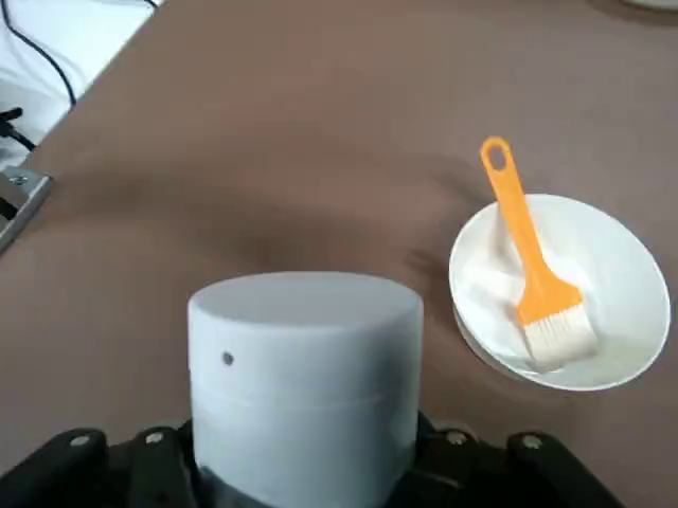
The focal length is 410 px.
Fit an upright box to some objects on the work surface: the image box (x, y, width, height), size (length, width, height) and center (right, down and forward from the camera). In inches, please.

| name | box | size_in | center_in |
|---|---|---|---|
| white bowl | [449, 195, 222, 197] | [4.5, 4.5, 1.9] | [4.9, 1.0, 9.8] |

